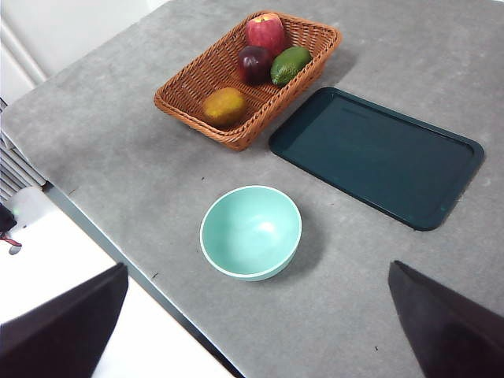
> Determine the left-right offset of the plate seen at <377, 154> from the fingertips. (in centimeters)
16.8 centimeters to the right.
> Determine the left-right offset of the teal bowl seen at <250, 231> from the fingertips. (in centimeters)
1.0 centimeters to the left.
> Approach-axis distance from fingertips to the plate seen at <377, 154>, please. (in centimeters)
38.2 centimeters.
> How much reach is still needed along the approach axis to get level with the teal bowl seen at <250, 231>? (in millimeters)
307 millimeters.
